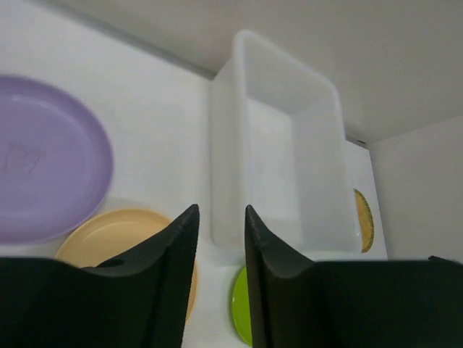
Q1. Which side of the fingers is the lavender plate at (43,182) on, and how far over?
1: 8.9 in left
2: 8.9 in right
A1. 1: 8.9 in left

Q2. Work out how far left or right the peach plate at (109,232) is from the claw.
1: 6.2 in left
2: 6.2 in right
A2. 1: 6.2 in left

Q3. Quick one: depth of the lavender plate at (43,182)?
1: 7.6 in
2: 13.6 in
A3. 2: 13.6 in

